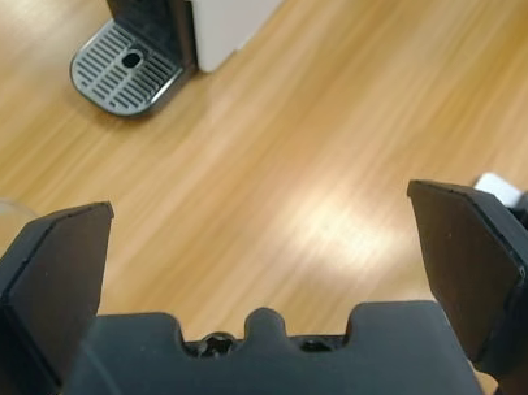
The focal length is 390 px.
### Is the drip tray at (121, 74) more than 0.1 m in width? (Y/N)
N.

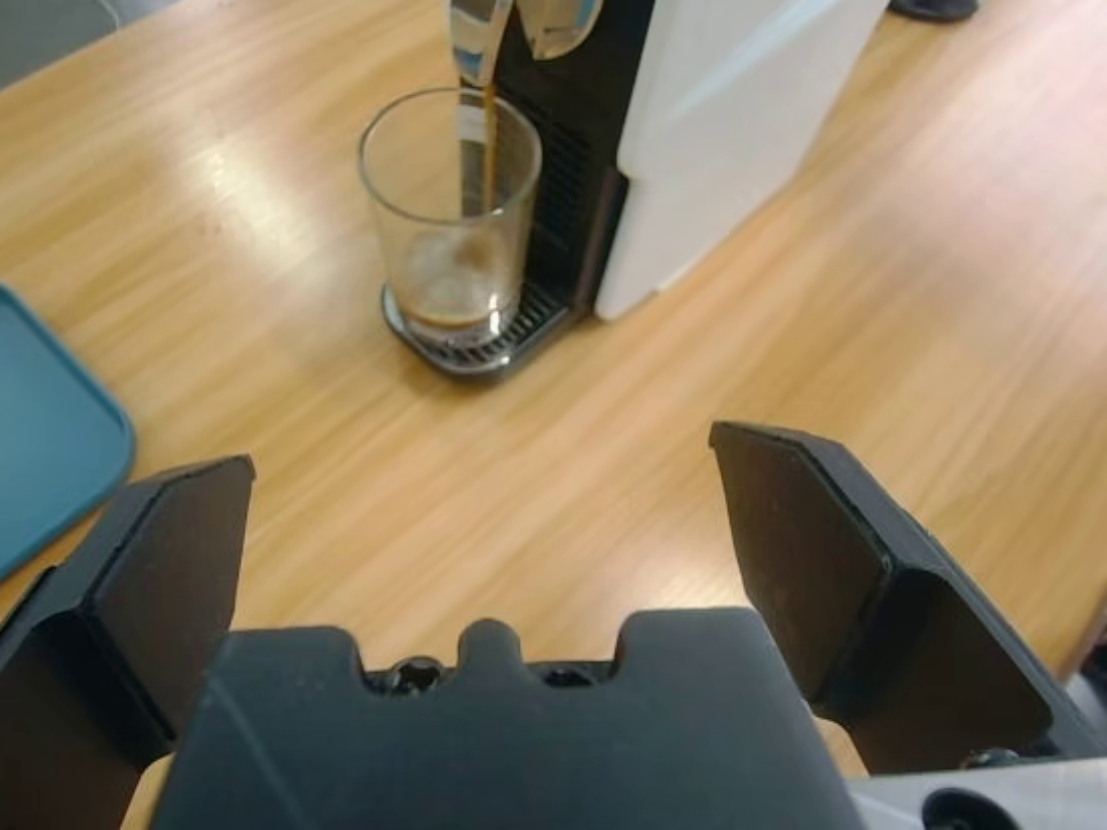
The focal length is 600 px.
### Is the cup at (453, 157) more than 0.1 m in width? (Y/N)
N.

